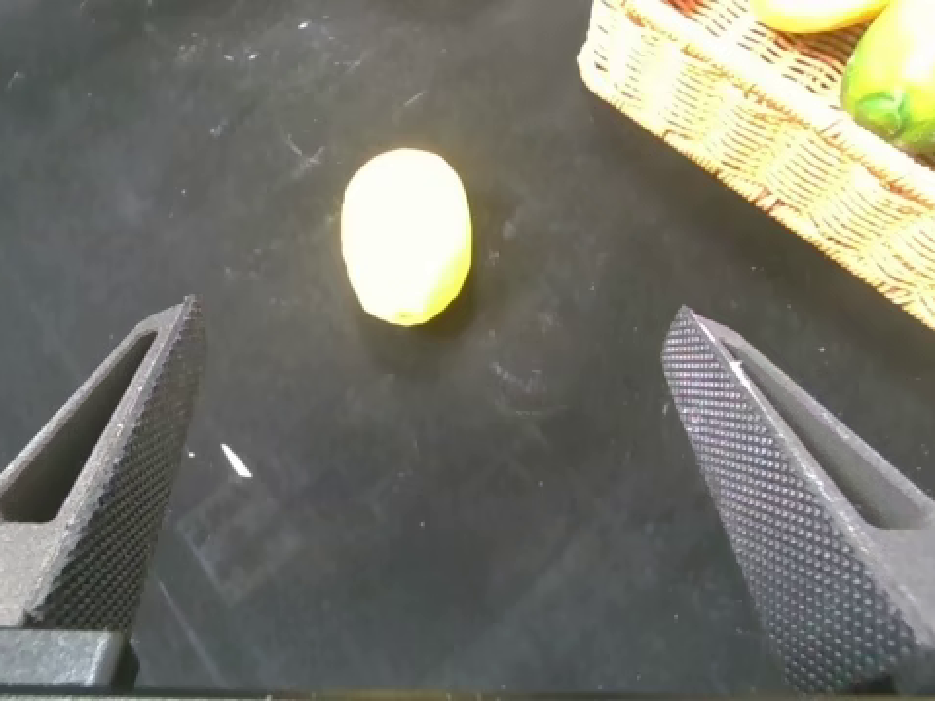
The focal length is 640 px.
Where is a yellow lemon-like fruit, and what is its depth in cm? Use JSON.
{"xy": [406, 236], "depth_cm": 27.9}
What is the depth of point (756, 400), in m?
0.09
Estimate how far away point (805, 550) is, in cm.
7.8
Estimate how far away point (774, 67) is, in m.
0.32
